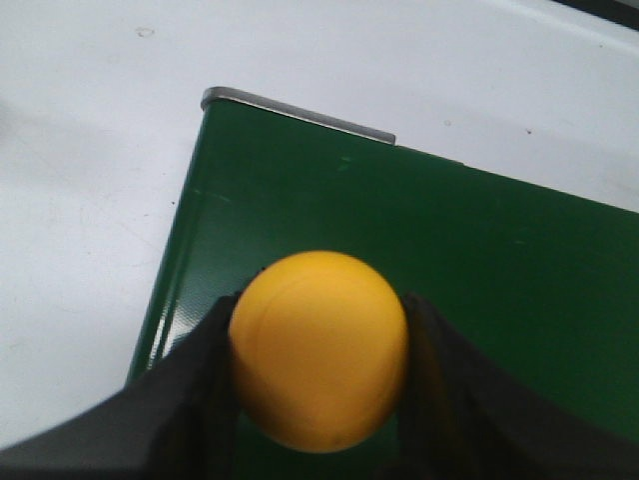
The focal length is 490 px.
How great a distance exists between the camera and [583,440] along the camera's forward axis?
0.066 metres

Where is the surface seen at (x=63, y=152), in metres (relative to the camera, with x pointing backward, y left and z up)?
(-0.243, 0.127, 0.032)

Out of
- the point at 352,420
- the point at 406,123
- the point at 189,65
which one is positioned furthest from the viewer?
the point at 406,123

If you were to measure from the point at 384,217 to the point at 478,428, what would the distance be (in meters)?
0.127

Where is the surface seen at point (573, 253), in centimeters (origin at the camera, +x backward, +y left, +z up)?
(-21.1, -10.8, -1.5)

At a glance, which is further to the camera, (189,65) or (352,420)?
(189,65)

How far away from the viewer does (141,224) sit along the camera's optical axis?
0.243 meters

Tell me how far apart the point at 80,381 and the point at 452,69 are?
0.268 meters

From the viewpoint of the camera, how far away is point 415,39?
30.9 cm

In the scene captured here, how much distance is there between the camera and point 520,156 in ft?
0.993

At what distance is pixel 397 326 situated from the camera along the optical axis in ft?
0.359

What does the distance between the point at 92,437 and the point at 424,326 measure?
66mm

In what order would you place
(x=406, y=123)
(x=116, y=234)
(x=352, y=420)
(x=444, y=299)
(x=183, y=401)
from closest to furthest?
(x=183, y=401), (x=352, y=420), (x=444, y=299), (x=116, y=234), (x=406, y=123)

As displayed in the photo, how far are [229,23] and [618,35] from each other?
271 mm

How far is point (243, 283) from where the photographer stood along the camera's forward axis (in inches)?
7.08

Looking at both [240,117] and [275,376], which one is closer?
[275,376]

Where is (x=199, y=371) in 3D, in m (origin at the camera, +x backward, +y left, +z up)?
(-0.086, 0.021, -0.027)

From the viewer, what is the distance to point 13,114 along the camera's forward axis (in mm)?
242

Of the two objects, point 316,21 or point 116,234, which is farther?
point 316,21

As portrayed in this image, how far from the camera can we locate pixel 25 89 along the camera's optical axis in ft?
0.810

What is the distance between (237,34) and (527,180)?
0.633ft

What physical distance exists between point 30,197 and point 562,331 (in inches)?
9.66

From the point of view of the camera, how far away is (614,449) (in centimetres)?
6.3
